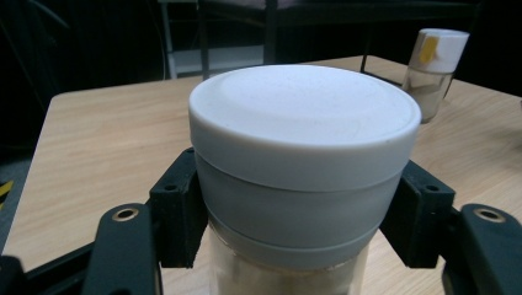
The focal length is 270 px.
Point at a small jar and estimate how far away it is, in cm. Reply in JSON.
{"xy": [441, 43], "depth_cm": 29.9}
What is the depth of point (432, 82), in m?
0.327
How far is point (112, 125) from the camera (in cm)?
32.6
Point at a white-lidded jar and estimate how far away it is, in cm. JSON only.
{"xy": [303, 129], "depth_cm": 5.6}
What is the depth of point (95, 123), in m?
0.331
